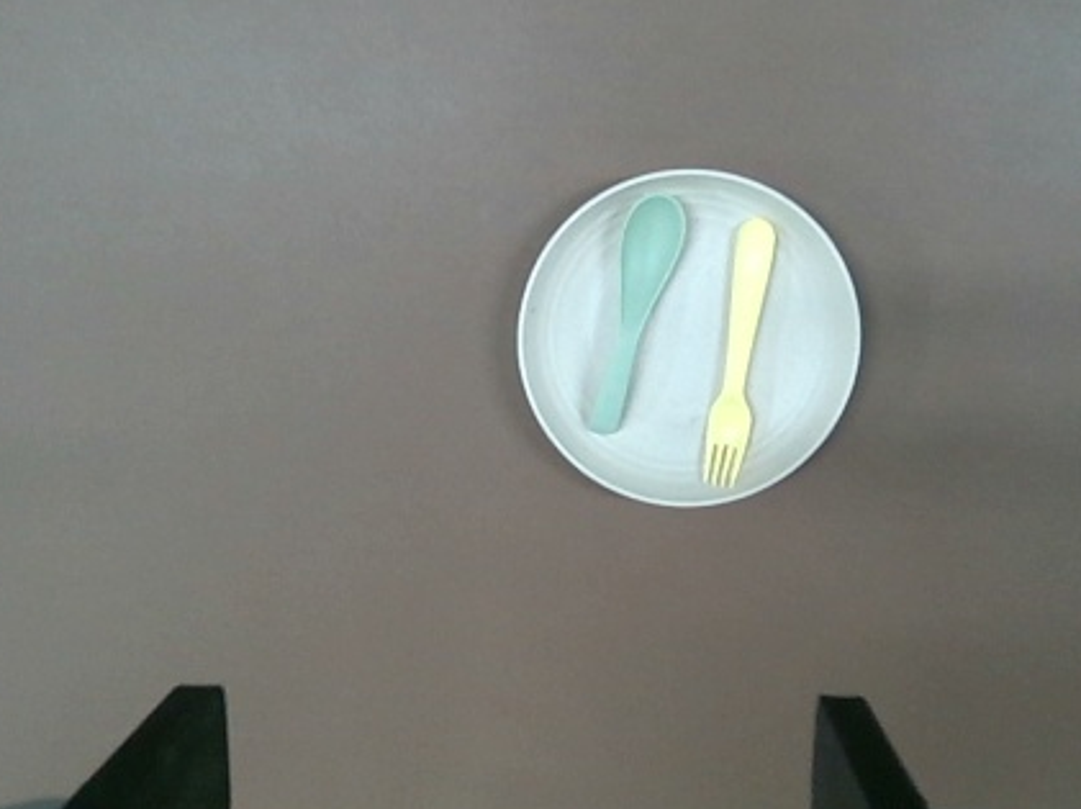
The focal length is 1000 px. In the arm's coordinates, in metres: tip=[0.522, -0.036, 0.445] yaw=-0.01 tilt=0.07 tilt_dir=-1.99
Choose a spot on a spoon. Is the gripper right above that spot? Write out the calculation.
Spoon: pixel (656, 234)
Going straight down, the gripper lands at: (590, 365)
Offset right in the image ≈ 0.039 m
Offset up in the image ≈ 0.078 m
Image right, in the arm's axes = (cos(yaw), sin(yaw)) = (cos(-0.01), sin(-0.01)) = (1.000, -0.010)
Image up, in the arm's axes = (-sin(yaw), cos(yaw)) = (0.010, 1.000)
Move = offset right × image right + offset up × image up = 0.039 × (1.000, -0.010) + 0.078 × (0.010, 1.000) = (0.040, 0.078) m
New position = tip + move = (0.522, -0.036) + (0.040, 0.078) = (0.562, 0.042) m
Length of the move = √(0.040² + 0.078²) = 0.088 m
Lined up (within 0.02 m)? 0.088 ≥ 0.02, so no
